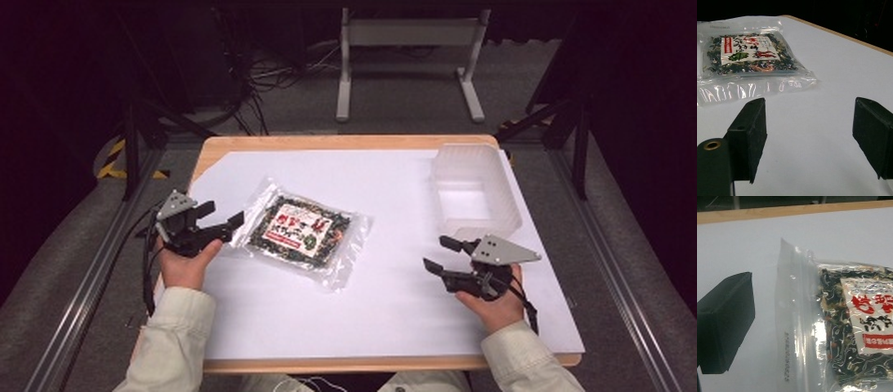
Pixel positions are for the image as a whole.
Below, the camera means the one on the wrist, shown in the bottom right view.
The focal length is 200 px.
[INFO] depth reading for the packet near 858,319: 195 millimetres
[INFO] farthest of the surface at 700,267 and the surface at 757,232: the surface at 757,232
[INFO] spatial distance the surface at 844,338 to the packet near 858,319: 27 millimetres
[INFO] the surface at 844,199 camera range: 2126 millimetres
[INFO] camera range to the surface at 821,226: 349 millimetres
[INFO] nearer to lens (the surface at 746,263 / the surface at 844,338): the surface at 844,338
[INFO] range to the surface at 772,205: 1827 millimetres
